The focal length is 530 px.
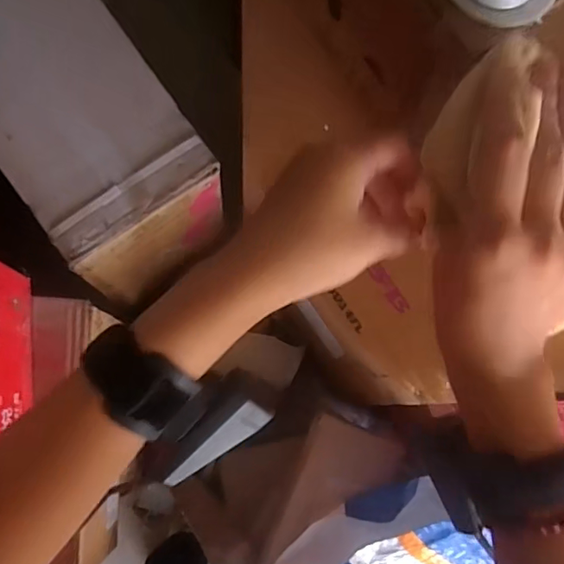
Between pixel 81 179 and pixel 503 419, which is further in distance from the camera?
pixel 81 179

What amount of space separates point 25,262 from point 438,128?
38.35 inches

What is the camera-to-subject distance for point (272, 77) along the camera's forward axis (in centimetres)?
51.4

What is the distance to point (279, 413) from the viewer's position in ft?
3.882

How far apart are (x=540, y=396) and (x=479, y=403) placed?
0.030 m

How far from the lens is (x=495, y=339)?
0.851 feet

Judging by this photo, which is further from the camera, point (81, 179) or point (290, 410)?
point (290, 410)

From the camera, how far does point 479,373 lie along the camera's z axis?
0.266 m

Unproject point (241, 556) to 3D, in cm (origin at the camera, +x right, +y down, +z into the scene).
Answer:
(-6.9, 47.5, 83.5)

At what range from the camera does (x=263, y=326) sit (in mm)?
1120

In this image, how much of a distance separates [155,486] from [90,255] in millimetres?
510

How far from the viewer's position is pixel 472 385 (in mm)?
270

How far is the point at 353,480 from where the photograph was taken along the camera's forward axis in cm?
85.9

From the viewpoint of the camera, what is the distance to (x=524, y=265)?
237 mm

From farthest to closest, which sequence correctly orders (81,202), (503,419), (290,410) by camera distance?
(290,410) → (81,202) → (503,419)

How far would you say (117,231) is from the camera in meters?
0.822

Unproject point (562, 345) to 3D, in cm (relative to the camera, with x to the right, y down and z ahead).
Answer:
(17.3, 4.2, 32.0)

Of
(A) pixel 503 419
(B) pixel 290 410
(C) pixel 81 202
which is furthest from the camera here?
(B) pixel 290 410

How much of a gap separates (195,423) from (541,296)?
906 millimetres

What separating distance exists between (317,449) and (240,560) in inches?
9.15

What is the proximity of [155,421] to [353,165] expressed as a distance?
0.499 ft

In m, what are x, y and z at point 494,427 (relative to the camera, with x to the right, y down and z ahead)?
(0.110, 0.077, 0.262)

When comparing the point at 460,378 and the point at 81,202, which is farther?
the point at 81,202
